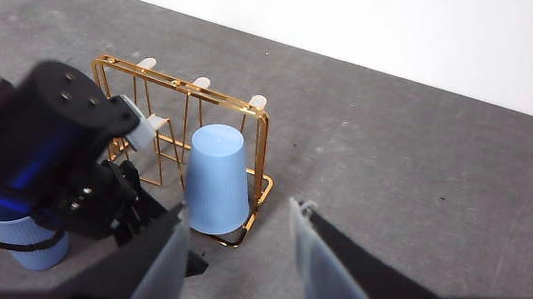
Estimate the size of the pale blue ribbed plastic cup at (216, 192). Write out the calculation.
Physical size ≈ 12.7 cm
Edge pixels: (216, 124), (216, 233)
Size in the image = 233 - 124 = 109 px
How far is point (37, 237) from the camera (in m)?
0.441
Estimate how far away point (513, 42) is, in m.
0.712
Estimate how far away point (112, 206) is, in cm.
36.0
